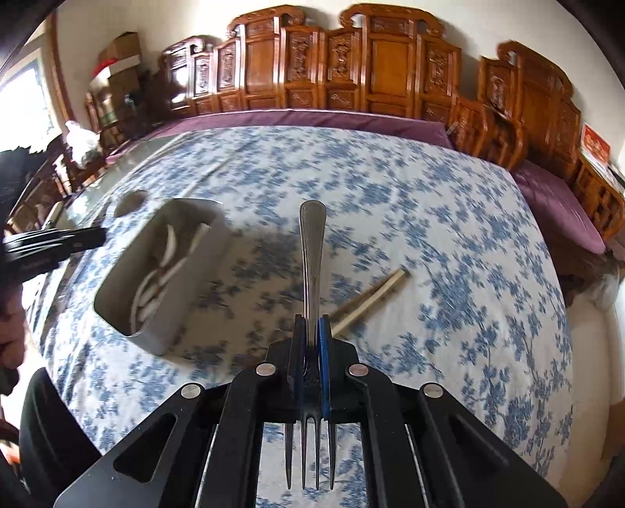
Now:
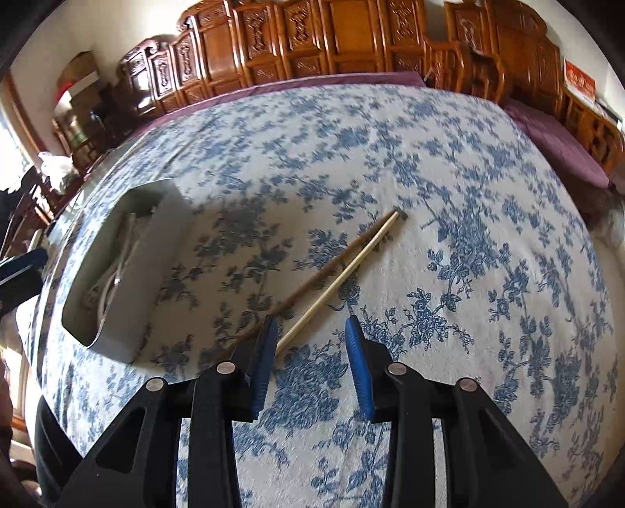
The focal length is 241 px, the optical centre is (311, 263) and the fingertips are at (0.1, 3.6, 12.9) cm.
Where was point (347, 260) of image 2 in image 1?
[358, 302]
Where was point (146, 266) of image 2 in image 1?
[187, 274]
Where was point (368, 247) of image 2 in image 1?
[376, 295]
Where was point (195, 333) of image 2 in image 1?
[229, 340]
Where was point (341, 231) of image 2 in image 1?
[357, 279]
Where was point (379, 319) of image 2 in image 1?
[377, 350]
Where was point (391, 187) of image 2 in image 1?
[402, 248]
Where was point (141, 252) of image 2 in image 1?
[189, 262]
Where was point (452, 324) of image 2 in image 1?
[429, 362]
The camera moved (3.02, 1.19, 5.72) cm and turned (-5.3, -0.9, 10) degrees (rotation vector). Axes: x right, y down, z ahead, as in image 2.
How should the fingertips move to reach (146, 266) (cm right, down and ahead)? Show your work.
Same point in image 1: (187, 274)
Lens distortion: too large to triangulate
Depth by eye ≈ 19.3 cm
Right of the camera ≈ -15.8 cm
Down from the camera ≈ 0.2 cm
Offset = (right, down, depth) - fingertips = (-15.8, 0.2, 19.3) - (0.1, 3.6, 12.9) = (-15.9, -3.4, 6.4) cm
Between the fingers? no
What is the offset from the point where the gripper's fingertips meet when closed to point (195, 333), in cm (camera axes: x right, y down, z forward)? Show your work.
Same point in image 1: (229, 340)
Lens distortion: too large to triangulate
Depth by eye ≈ 18.2 cm
Right of the camera ≈ -9.8 cm
Down from the camera ≈ 5.9 cm
Offset = (right, down, depth) - fingertips = (-9.8, 5.9, 18.2) - (0.1, 3.6, 12.9) = (-9.9, 2.3, 5.3) cm
Between the fingers? no
